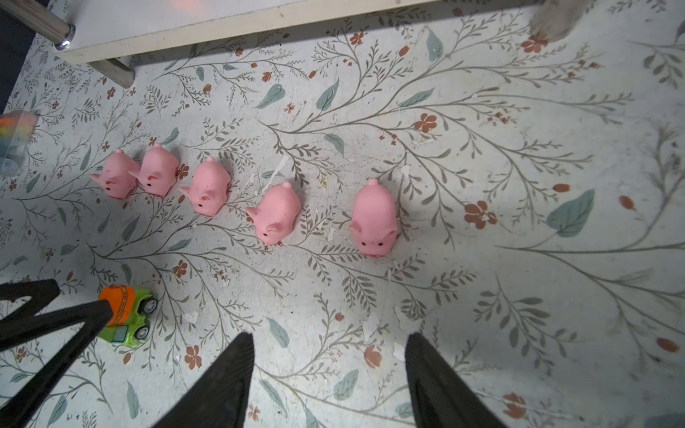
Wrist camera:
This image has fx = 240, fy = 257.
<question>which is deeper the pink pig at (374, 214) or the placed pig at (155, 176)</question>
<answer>The placed pig</answer>
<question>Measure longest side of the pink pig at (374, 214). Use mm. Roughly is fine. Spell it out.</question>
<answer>Forty-six millimetres</answer>
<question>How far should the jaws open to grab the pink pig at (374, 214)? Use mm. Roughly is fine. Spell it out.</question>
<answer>Thirty millimetres</answer>
